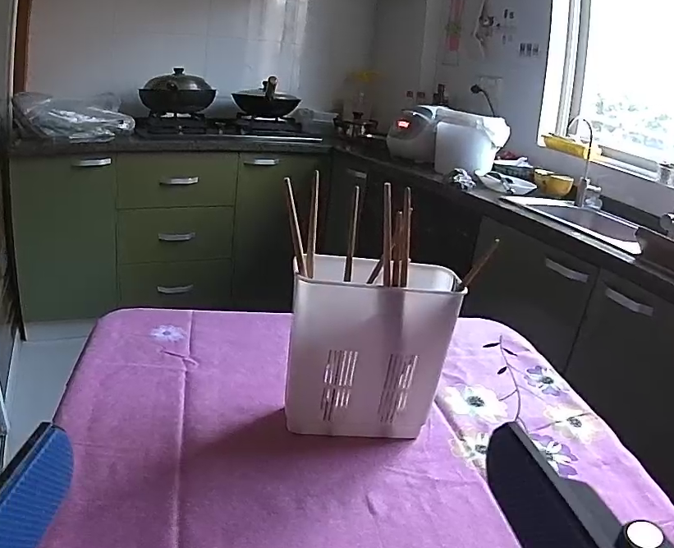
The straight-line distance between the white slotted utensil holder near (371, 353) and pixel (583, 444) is 278 mm.
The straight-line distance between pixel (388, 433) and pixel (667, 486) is 804 mm.
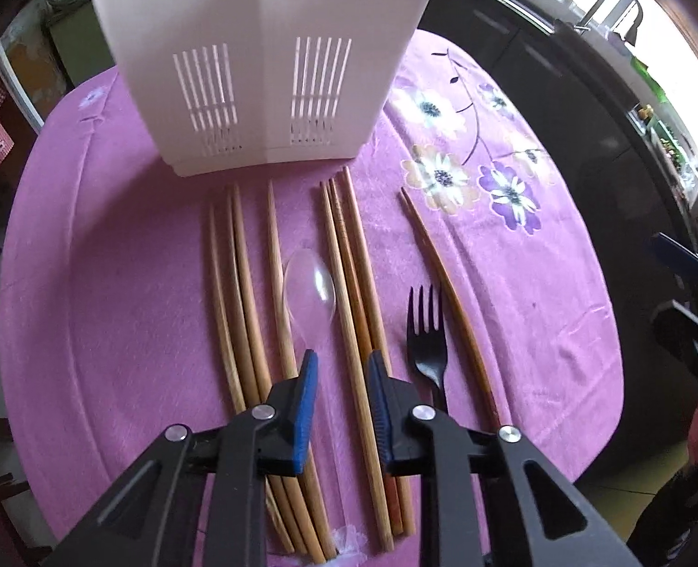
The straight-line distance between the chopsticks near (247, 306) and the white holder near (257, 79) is 117 mm.
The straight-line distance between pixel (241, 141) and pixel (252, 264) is 75 mm.
